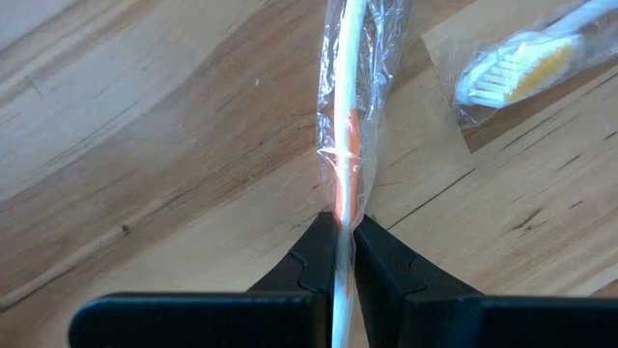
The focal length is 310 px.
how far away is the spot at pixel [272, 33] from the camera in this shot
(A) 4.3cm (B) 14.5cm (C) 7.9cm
(C) 7.9cm
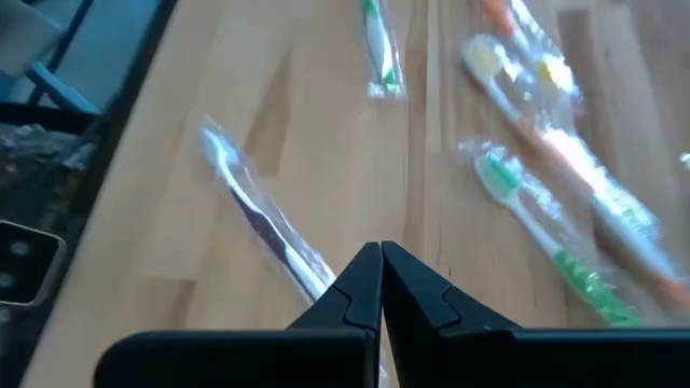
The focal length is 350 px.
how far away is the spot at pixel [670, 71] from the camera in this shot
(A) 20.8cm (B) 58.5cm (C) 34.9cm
(A) 20.8cm
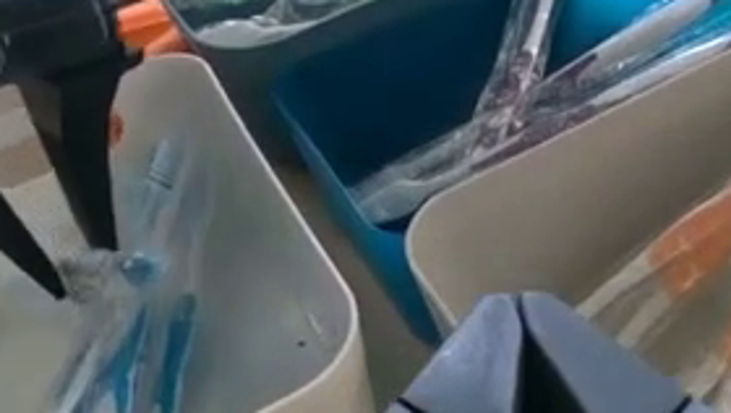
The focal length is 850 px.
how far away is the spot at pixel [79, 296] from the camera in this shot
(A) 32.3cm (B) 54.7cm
(A) 32.3cm
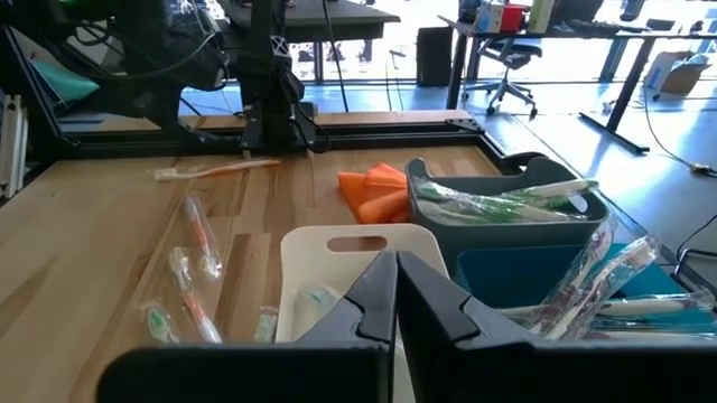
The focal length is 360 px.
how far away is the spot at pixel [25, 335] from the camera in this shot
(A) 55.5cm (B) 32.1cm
(B) 32.1cm
